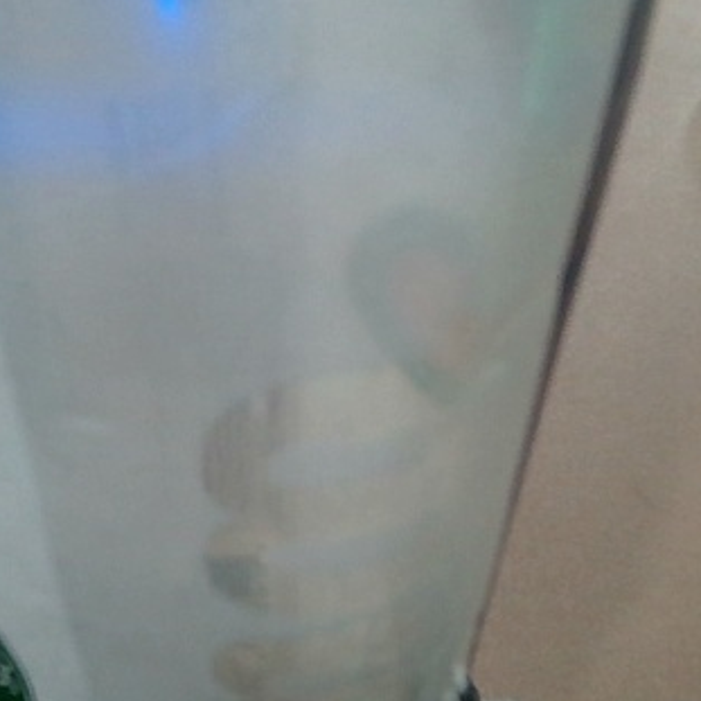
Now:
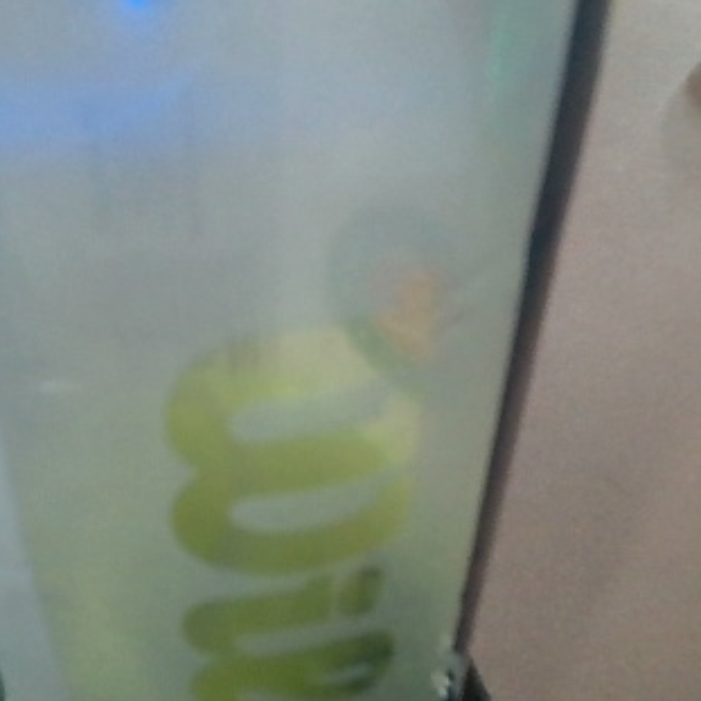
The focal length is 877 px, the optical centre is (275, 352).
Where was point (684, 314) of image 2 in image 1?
out of view
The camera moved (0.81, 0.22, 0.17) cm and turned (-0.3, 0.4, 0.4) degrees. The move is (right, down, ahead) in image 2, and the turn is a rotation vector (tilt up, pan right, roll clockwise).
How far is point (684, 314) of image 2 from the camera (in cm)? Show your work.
Match in image 1: out of view, so can't triangulate
Depth by eye ≈ 32.4 cm
